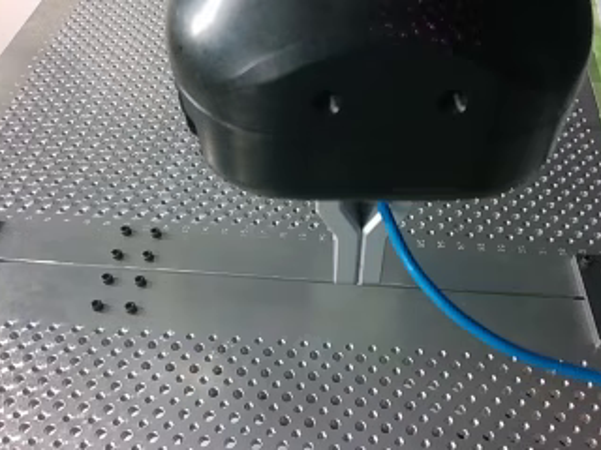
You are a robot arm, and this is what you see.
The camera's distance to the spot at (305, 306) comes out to 20.5 inches.
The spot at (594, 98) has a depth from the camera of 28.9 inches.
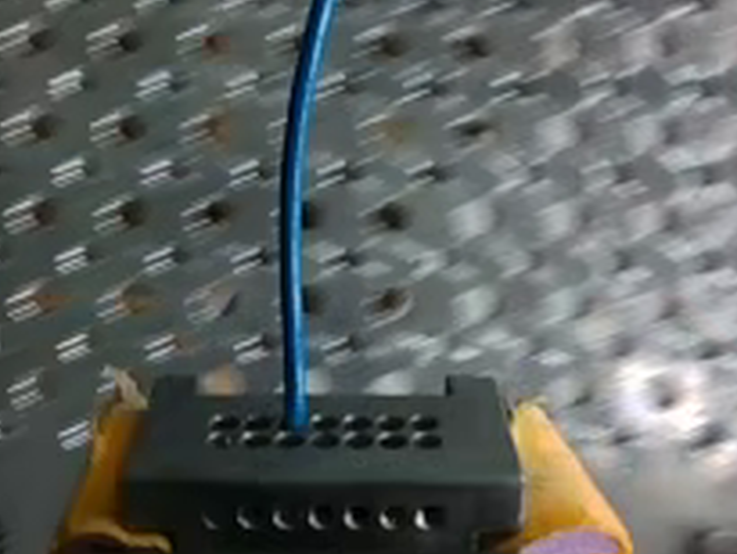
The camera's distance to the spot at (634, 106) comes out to 9.8 inches.
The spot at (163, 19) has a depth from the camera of 9.5 inches.
